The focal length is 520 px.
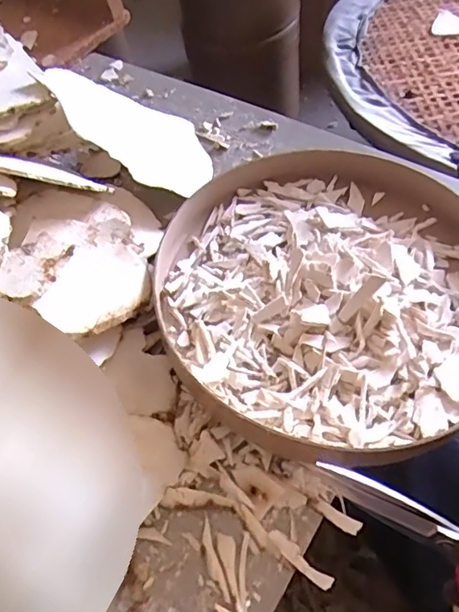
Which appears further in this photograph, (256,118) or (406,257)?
(256,118)

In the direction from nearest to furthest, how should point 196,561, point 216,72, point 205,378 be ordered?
point 196,561, point 205,378, point 216,72

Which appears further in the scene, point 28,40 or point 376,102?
point 376,102

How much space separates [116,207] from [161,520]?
278 millimetres

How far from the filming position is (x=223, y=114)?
63.9 cm

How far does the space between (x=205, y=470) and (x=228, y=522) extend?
0.124 feet

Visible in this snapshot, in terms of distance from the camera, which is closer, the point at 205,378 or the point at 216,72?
the point at 205,378

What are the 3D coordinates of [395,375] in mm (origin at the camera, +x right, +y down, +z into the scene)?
(127, 52, 404)

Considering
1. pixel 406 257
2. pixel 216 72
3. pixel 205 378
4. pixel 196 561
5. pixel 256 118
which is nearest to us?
pixel 196 561

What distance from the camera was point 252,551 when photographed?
373 mm

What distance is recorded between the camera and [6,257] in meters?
0.41

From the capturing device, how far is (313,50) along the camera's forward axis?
55.58 inches

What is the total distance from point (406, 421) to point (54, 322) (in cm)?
27.1

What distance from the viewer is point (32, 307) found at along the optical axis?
40.3 centimetres

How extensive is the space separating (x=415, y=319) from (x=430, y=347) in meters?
0.03

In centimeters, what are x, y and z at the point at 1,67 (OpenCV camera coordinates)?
(-24.6, -25.7, 54.9)

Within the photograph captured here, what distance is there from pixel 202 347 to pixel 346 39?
2.745 feet

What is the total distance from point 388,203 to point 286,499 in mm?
309

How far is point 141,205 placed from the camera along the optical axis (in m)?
0.54

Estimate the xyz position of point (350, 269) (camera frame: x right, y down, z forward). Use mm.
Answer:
(106, -32, 454)

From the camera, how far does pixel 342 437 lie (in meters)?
0.39

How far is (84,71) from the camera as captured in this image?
2.400ft

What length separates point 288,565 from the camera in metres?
0.37
